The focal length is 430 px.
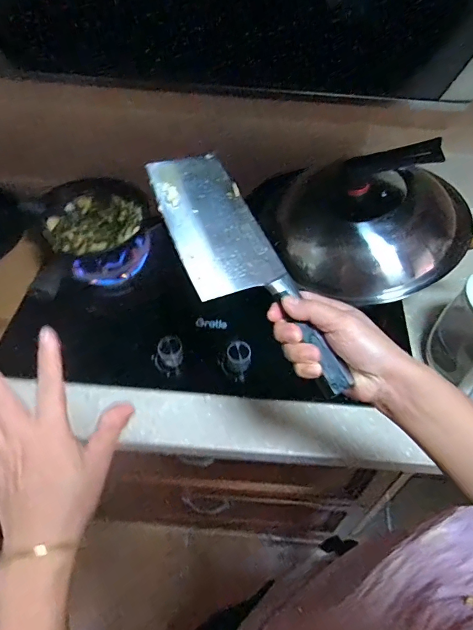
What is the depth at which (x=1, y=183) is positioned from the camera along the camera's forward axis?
893 millimetres

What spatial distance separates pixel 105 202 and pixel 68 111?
0.200 metres

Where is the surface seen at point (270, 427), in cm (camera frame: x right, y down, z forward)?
(5.7, 18.3, 72.1)

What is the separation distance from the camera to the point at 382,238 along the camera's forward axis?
706 millimetres

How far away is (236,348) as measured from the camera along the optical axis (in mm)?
756

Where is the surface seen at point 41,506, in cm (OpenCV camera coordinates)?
(-14.8, 14.5, 34.9)

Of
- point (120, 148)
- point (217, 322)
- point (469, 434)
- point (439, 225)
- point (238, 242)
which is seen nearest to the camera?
point (469, 434)

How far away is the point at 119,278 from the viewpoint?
2.792ft

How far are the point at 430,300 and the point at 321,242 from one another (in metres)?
0.413

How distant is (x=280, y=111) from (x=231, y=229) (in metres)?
0.564

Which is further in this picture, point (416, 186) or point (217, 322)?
point (217, 322)

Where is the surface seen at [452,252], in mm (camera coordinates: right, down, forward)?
(356, -104, 678)

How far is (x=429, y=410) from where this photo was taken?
1.209 ft

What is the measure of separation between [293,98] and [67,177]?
0.494 meters

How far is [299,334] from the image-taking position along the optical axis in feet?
1.272

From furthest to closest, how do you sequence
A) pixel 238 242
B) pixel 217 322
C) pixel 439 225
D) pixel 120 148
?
pixel 120 148, pixel 217 322, pixel 439 225, pixel 238 242

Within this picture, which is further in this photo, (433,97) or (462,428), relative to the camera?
(433,97)

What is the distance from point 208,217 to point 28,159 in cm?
64.1

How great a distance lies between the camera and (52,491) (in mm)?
352

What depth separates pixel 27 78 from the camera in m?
0.819

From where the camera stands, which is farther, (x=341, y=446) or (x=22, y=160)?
(x=22, y=160)

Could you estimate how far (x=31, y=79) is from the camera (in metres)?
0.821

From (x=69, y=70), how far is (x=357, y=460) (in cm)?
90.1
